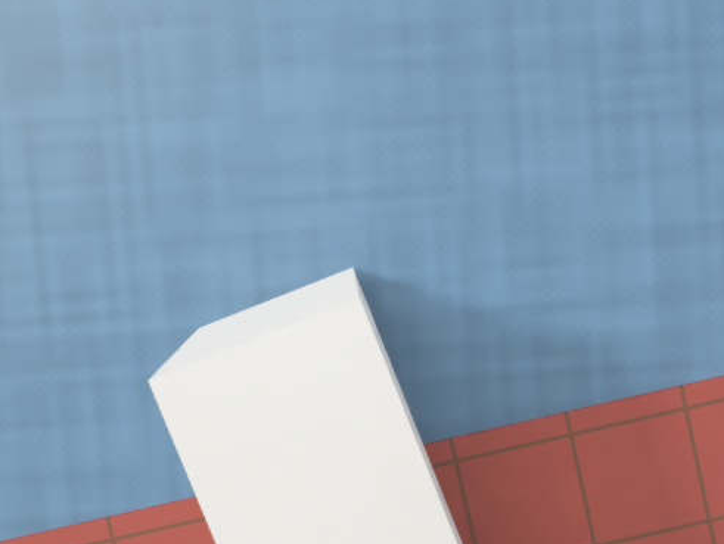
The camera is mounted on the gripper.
**Question:** Depth check: which is nearer the camera, the block located at <310, 453> or the spot at <553, 429>? Answer in a sentence.
**Answer:** Looking at the block located at <310, 453> and the spot at <553, 429>, the camera sits closer to the block located at <310, 453>.

**Question:** At what distance from the camera does the spot at <578, 513> appear? Answer in a sentence.
**Answer:** In this image, the depth of the spot at <578, 513> is roughly 164 millimetres.

**Question:** What's the z-distance of the spot at <354, 56> from the camera? Answer in a sentence.
**Answer:** From where the picture was taken, the spot at <354, 56> is about 155 millimetres away.

**Question:** The spot at <625, 491> closer than 80 millimetres to the lens? Reply YES or NO.
**Answer:** NO

**Question:** What is the distance between the camera and the spot at <715, 538>? Answer in a sentence.
**Answer:** The spot at <715, 538> appears at a camera distance of 165 millimetres.

